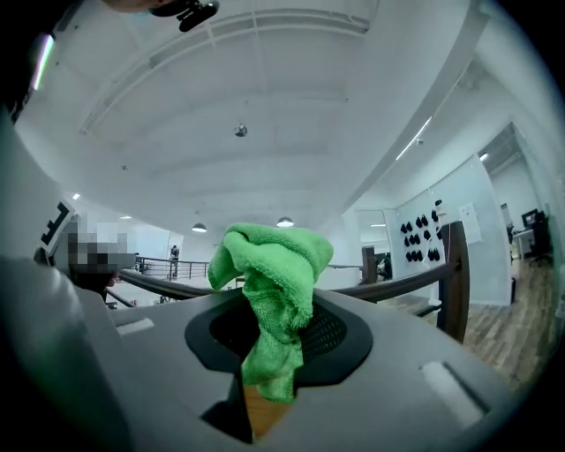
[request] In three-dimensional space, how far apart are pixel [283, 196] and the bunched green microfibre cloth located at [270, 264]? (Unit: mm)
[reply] 4607
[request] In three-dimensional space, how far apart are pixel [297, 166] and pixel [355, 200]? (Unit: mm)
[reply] 1793
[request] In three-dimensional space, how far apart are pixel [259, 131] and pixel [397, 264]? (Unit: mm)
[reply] 4505
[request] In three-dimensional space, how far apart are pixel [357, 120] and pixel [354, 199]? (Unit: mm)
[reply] 1308
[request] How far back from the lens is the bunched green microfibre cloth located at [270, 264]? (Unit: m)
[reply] 0.072
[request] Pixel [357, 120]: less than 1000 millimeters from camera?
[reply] no
